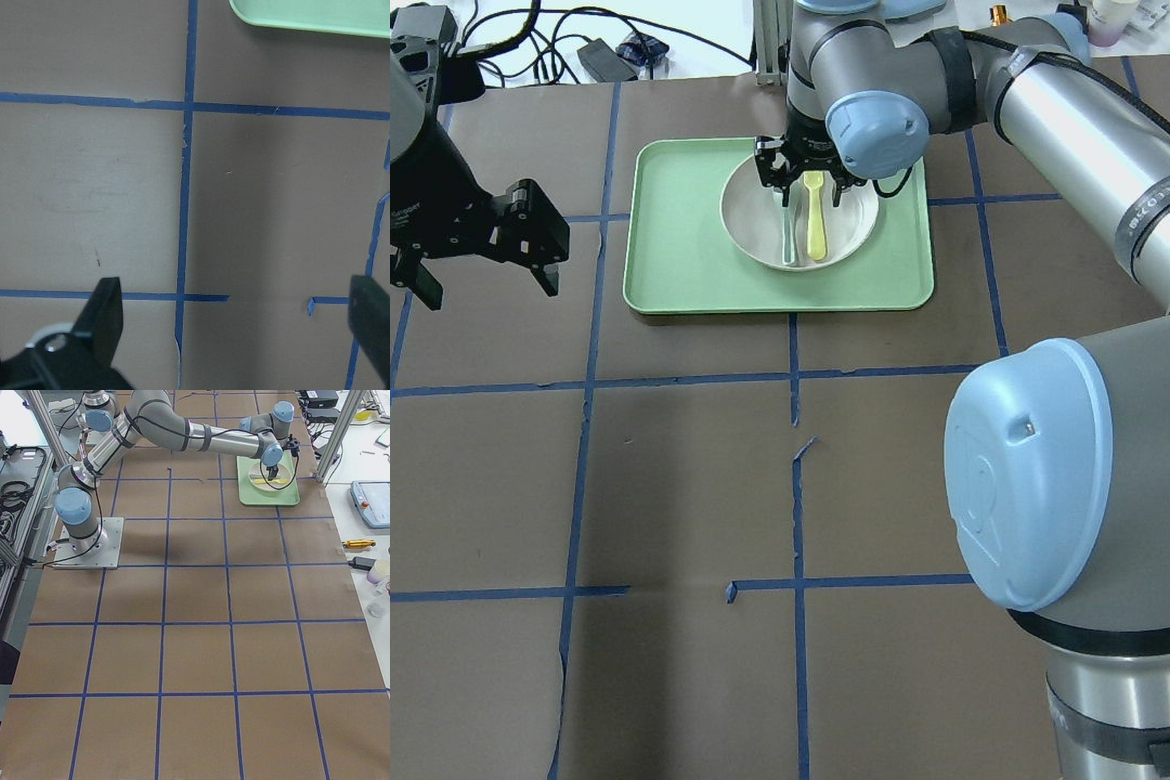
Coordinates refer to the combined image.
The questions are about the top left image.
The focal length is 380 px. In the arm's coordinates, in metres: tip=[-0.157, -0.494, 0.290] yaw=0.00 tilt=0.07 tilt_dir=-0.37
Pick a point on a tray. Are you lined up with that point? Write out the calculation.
Tray: pixel (347, 20)
Where the gripper would land: (207, 170)
Error right in the image ≈ 0.152 m
Error up in the image ≈ 0.159 m
Image right, in the arm's axes = (cos(yaw), sin(yaw)) = (cos(0.00), sin(0.00)) = (1.000, 0.000)
Image up, in the arm's axes = (-sin(yaw), cos(yaw)) = (0.000, 1.000)
Move = error right × image right + error up × image up = 0.152 × (1.000, 0.000) + 0.159 × (0.000, 1.000) = (0.152, 0.159) m
New position = tip + move = (-0.157, -0.494) + (0.152, 0.159) = (-0.005, -0.335) m
Length of the move = √(0.152² + 0.159²) = 0.220 m
Lined up (within 0.02 m)? 0.220 ≥ 0.02, so no
